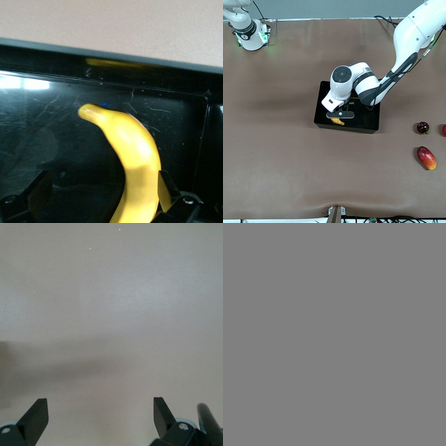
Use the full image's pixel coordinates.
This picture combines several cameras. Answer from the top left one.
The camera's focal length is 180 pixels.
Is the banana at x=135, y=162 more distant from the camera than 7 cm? Yes
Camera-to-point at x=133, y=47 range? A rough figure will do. 19 cm
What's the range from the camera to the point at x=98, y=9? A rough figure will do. 19 cm
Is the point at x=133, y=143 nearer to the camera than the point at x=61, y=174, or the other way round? The point at x=133, y=143
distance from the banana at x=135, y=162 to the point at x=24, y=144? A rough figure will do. 12 cm
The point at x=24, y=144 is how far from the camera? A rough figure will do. 20 cm
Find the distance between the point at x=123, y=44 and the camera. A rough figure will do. 19 cm
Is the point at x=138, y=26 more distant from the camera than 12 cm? Yes
